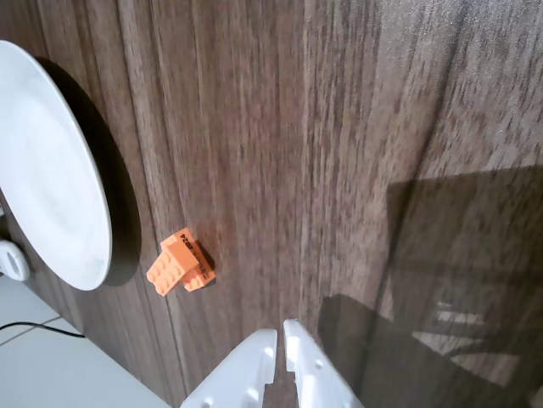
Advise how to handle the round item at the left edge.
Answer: grip its rim gently, keep it level
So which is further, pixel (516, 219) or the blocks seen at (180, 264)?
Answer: blocks seen at (180, 264)
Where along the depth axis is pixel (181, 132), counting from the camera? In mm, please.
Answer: 149
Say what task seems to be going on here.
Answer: probably picking up blocks, perhaps to place on the plate
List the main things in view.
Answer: white plate, orange blocks, wood-grain surface, black cable, white gripper tips
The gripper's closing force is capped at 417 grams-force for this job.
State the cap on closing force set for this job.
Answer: The closing force is capped at 417 grams-force.
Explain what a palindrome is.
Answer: A palindrome is a word or phrase that reads the same forwards and backwards.
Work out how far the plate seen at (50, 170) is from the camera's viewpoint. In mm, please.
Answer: 249
